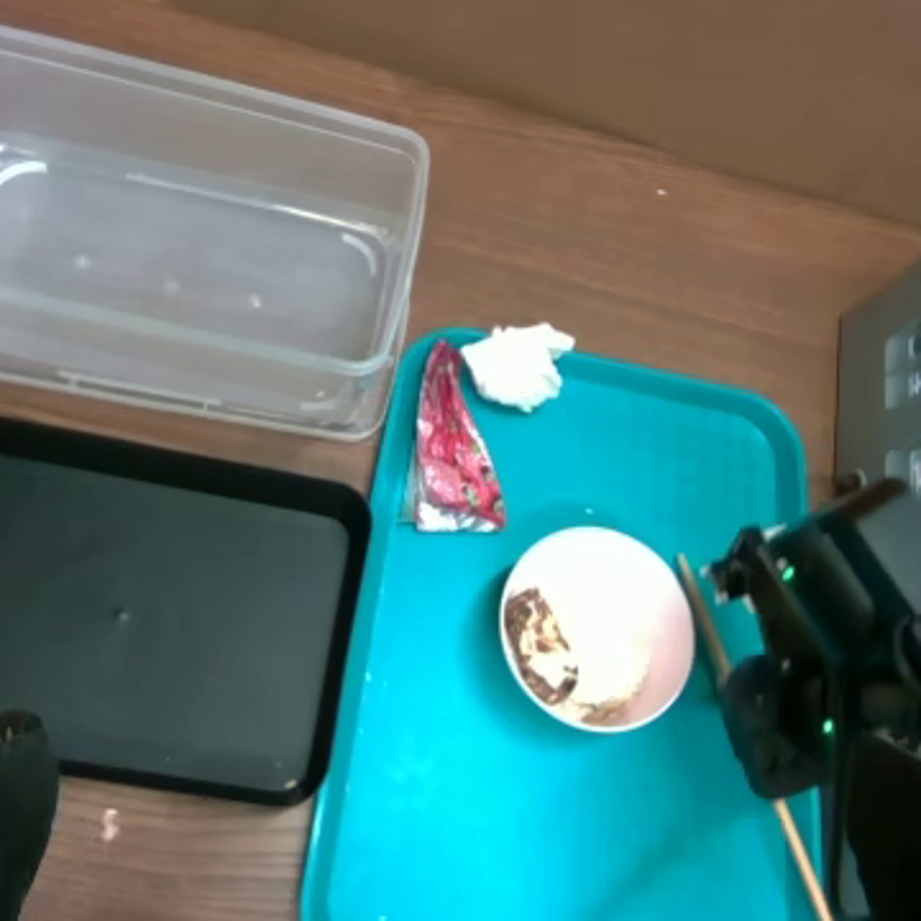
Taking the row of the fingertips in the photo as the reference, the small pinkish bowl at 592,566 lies above it.
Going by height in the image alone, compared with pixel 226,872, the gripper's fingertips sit higher.
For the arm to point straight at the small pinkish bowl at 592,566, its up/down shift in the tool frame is 22cm down.
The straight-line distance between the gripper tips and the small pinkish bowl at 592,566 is 44cm.
